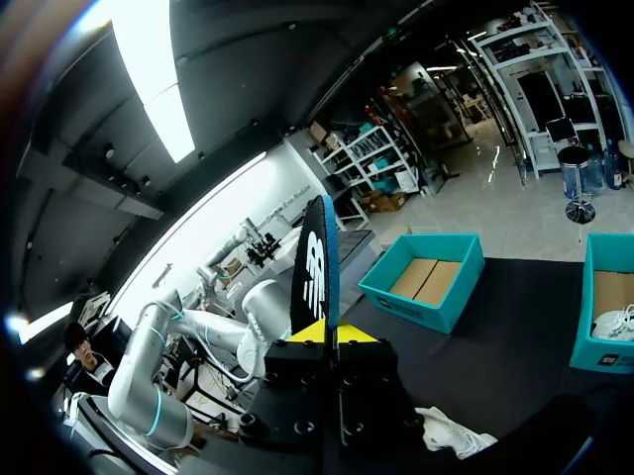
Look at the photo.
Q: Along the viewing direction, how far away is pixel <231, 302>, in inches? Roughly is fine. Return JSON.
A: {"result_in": 144}
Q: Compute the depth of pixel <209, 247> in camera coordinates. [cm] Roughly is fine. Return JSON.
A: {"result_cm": 404}
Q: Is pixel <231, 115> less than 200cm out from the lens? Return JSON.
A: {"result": false}
